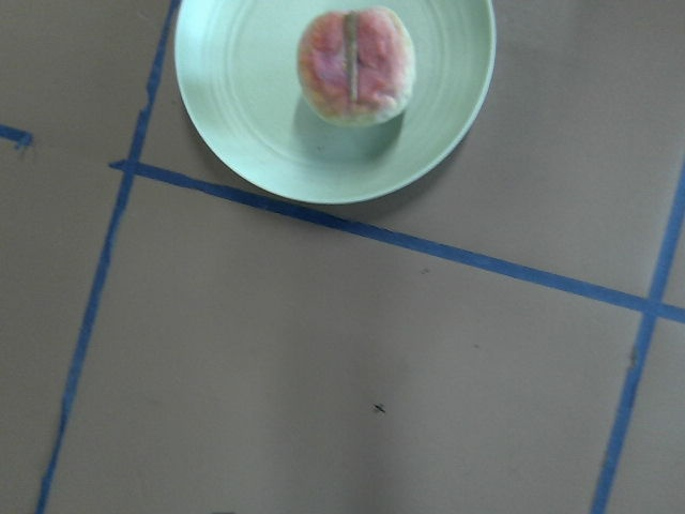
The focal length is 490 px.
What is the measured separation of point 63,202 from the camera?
1.307ft

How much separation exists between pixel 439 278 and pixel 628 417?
165mm

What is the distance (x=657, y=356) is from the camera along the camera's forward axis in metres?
0.35

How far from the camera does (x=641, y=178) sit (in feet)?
1.16

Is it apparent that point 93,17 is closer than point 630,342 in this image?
No

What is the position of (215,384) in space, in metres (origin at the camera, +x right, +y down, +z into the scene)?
(-0.099, 0.100, 0.382)

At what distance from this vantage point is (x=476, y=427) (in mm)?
362

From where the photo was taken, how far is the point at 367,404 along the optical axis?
0.37 meters

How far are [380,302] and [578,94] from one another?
21.0cm

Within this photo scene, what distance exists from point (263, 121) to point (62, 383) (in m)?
0.26

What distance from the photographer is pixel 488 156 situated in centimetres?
36.6

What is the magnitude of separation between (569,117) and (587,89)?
0.02 metres

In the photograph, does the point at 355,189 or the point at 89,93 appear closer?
the point at 355,189

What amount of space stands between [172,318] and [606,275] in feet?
1.07

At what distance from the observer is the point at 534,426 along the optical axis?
1.174 ft

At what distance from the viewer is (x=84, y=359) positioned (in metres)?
0.39

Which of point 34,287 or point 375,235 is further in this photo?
point 34,287

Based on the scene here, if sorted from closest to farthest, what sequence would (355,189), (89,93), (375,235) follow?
(355,189), (375,235), (89,93)

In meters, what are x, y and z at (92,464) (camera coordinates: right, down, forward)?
(-0.199, 0.165, 0.391)

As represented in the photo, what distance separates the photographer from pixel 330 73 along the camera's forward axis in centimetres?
31.0

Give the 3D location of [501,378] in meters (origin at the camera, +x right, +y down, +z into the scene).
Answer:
(0.115, 0.090, 0.361)

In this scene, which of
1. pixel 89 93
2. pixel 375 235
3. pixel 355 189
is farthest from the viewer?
pixel 89 93

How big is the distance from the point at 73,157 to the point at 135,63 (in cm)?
9.1
